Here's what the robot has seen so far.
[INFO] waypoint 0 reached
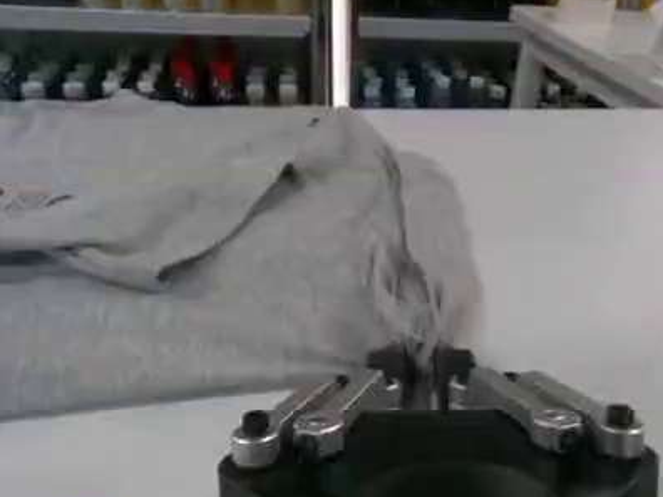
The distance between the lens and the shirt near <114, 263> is 269 mm.
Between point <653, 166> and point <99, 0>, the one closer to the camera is point <653, 166>.
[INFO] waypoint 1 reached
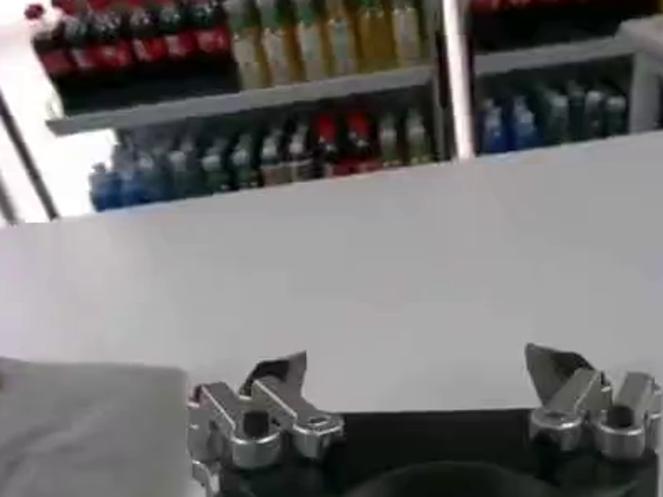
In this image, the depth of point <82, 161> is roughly 1615 mm.
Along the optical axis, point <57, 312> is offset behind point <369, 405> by 120 mm.
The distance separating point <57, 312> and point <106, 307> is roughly 34 mm.
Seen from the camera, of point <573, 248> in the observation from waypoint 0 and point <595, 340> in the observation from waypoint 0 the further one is point <573, 248> in the observation from waypoint 0.
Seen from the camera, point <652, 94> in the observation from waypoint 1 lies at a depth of 956 mm.
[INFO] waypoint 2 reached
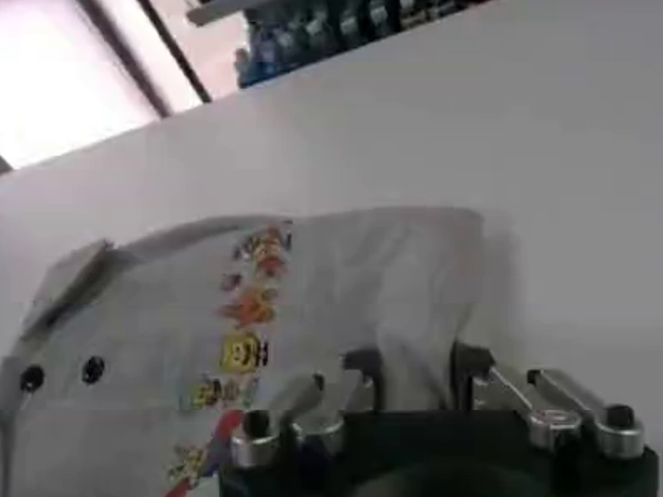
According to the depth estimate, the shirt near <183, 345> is 285 mm from the camera.
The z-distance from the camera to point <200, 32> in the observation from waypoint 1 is 1209 mm.
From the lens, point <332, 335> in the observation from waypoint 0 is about 232 mm away.
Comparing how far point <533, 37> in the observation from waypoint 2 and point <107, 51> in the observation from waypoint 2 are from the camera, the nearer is point <533, 37> in the observation from waypoint 2.
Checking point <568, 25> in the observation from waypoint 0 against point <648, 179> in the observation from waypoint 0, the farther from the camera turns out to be point <568, 25> in the observation from waypoint 0.
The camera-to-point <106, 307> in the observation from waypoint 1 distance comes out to 413 mm.
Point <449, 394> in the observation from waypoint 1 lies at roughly 292 mm from the camera.
